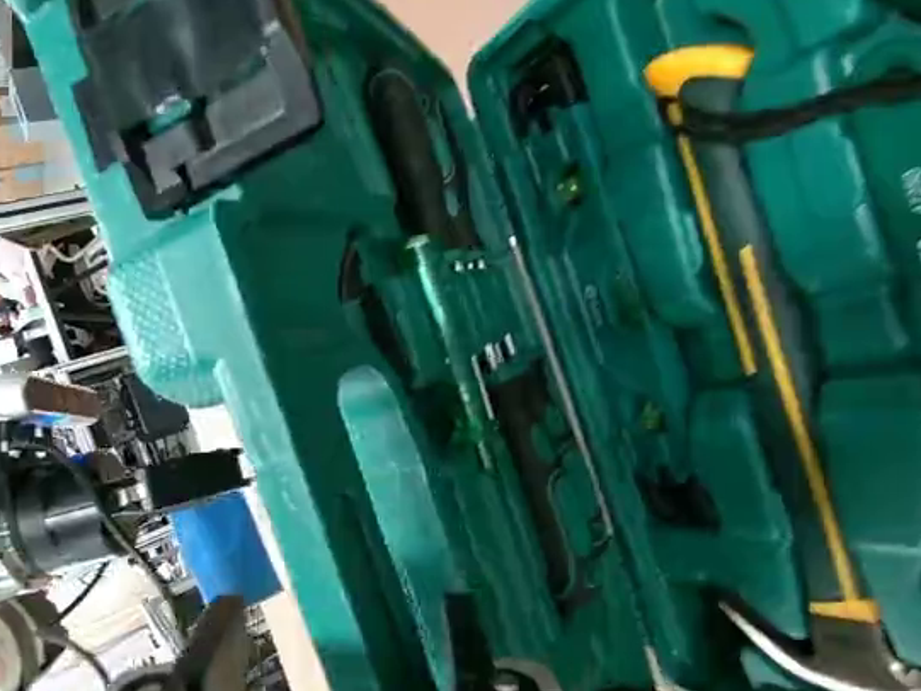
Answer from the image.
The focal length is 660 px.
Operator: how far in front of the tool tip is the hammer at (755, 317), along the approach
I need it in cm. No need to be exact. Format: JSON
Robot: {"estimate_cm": 11}
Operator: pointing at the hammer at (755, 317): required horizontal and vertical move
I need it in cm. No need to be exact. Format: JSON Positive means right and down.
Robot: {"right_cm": 15, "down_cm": -7}
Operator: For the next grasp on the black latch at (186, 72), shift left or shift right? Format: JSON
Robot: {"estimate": "left"}
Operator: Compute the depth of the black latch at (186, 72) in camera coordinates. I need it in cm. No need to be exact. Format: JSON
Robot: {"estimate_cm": 12}
